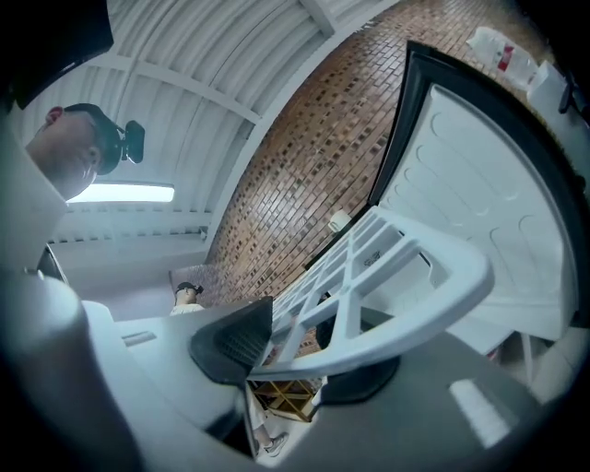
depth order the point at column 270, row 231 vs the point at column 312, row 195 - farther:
the point at column 270, row 231
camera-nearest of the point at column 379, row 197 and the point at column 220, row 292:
the point at column 379, row 197
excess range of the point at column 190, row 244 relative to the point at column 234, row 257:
0.33 m
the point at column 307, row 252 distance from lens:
1.01 m
